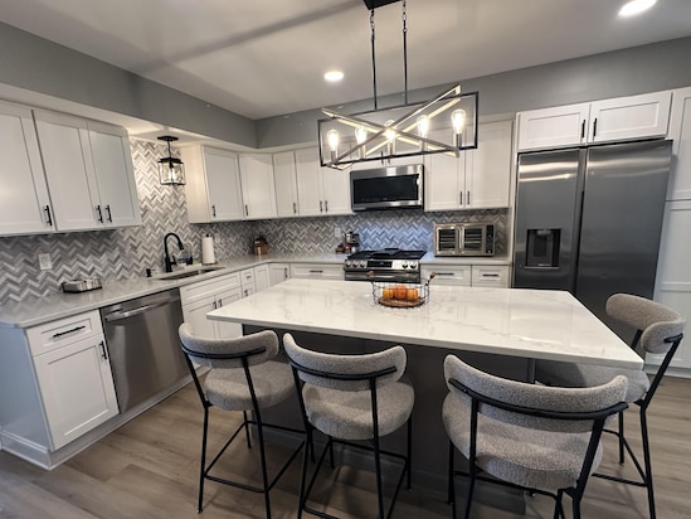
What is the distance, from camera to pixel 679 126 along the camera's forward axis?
2.68 meters

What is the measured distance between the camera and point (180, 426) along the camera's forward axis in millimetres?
2379

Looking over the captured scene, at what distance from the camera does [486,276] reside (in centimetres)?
330

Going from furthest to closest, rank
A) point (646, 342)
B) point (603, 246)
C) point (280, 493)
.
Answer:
point (603, 246)
point (280, 493)
point (646, 342)

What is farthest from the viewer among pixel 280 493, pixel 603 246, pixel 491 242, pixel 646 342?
pixel 491 242

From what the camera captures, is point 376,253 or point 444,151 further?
point 376,253

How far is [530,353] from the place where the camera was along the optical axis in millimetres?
1249

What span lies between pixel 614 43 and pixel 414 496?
11.2ft

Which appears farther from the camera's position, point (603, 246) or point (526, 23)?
point (603, 246)

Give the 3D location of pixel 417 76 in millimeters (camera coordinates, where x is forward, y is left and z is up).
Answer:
(3007, -616, 1587)

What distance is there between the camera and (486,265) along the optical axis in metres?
3.26

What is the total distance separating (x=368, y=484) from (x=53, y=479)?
187 cm

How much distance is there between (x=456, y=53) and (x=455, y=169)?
1117 millimetres

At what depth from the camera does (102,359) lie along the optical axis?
2.24 m

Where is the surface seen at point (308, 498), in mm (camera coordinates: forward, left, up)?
(1733, 197, -1268)

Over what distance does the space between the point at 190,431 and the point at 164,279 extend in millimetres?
1436

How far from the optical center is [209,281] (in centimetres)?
320

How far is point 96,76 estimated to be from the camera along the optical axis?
89.7 inches

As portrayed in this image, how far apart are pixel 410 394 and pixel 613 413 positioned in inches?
29.0

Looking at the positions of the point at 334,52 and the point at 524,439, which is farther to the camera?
the point at 334,52

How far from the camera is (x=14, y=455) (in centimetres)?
210

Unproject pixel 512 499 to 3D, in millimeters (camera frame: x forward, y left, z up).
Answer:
(1644, -820, -1182)

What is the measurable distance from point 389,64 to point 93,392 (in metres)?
3.24
